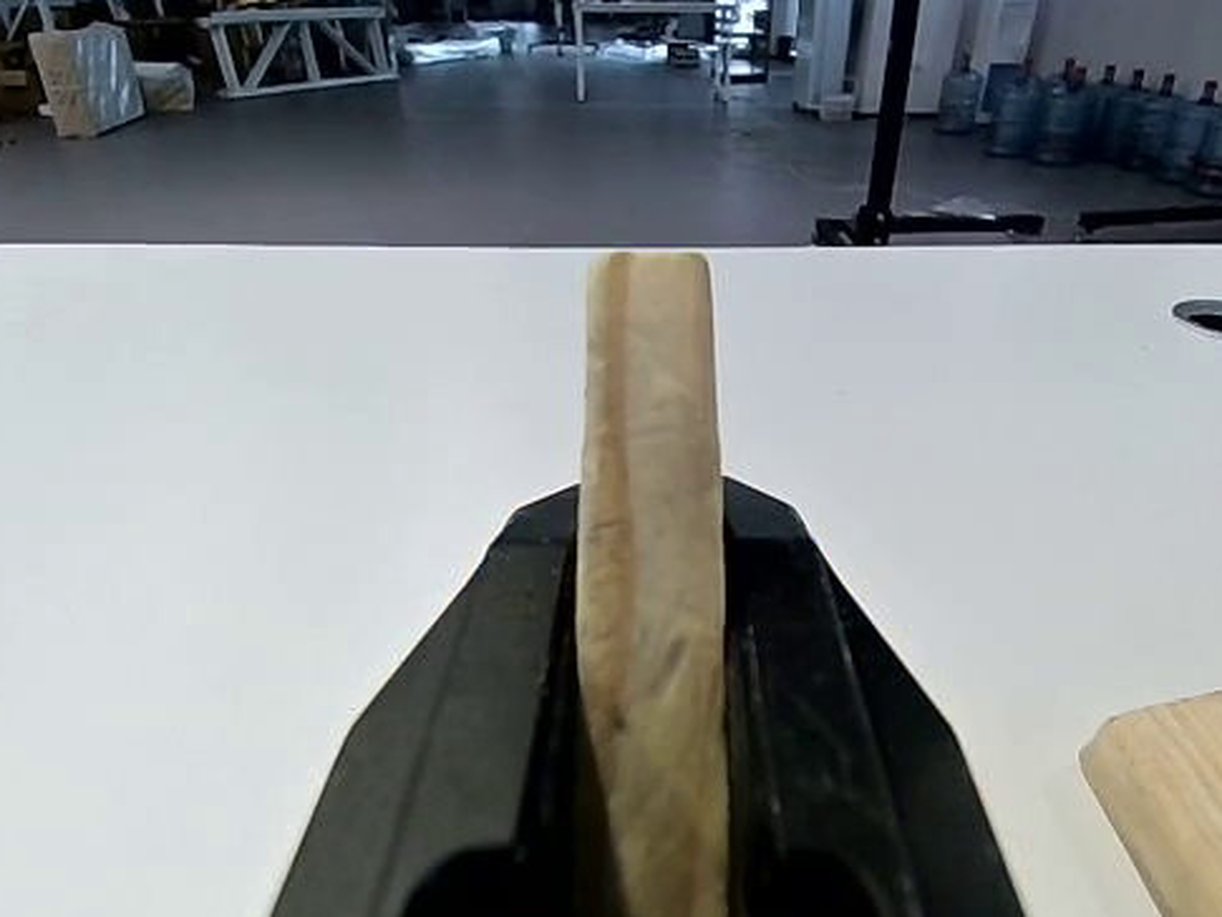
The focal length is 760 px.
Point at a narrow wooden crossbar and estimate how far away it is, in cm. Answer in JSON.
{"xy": [648, 386], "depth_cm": 7.1}
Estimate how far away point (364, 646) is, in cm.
18.7
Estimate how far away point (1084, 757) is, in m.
0.15
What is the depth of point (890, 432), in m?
0.28
